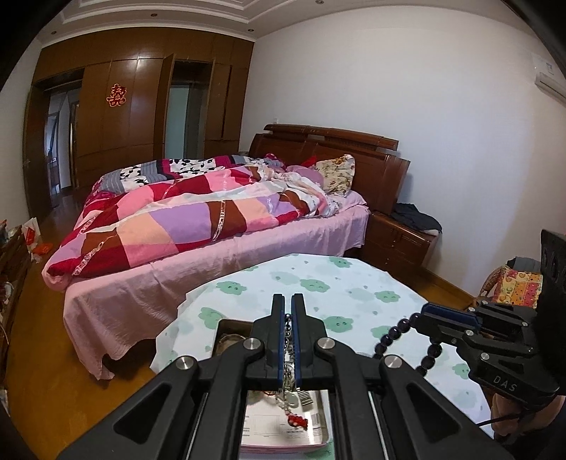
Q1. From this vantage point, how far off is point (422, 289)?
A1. Around 5.0ft.

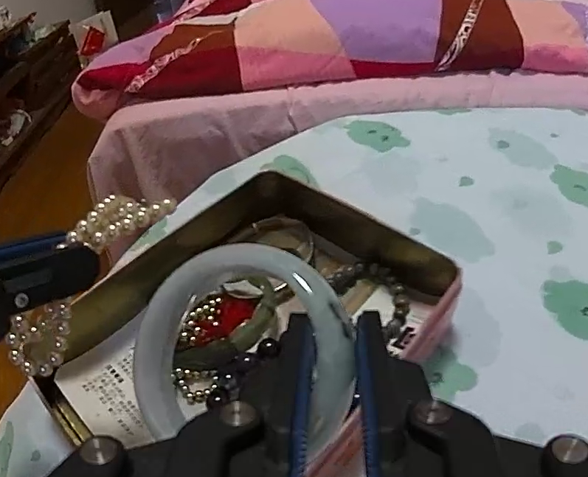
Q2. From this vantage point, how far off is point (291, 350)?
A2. Around 0.3ft.

